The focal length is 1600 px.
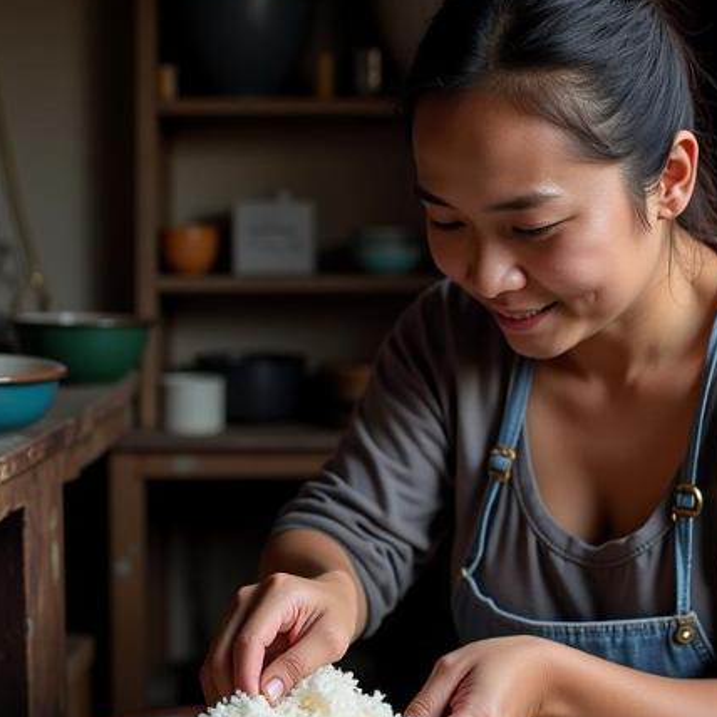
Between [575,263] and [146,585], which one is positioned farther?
[146,585]

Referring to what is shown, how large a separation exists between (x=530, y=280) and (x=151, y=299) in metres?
2.38

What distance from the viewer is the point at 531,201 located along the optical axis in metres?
1.46

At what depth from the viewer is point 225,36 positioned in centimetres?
376

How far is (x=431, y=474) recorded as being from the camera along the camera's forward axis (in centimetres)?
181

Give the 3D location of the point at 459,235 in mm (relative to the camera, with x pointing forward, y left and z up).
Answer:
(1518, -96, 116)

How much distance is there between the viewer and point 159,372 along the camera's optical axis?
4.05 m

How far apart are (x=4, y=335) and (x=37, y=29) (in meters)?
0.86

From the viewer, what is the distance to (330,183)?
4.15m

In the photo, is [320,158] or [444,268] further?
[320,158]

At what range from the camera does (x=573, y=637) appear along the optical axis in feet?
5.26

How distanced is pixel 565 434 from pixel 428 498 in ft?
0.60

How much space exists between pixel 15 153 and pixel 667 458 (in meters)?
2.76

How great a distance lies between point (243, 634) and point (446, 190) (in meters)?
0.45

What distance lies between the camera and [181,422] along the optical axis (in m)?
3.67

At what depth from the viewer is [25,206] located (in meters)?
4.10

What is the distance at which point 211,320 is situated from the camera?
13.6ft

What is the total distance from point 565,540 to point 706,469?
6.6 inches

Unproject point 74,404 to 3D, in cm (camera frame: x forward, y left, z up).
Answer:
(215, 38, -6)

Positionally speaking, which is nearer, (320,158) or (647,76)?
(647,76)

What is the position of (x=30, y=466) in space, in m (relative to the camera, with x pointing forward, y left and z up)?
(1.67, 0.34, -0.11)
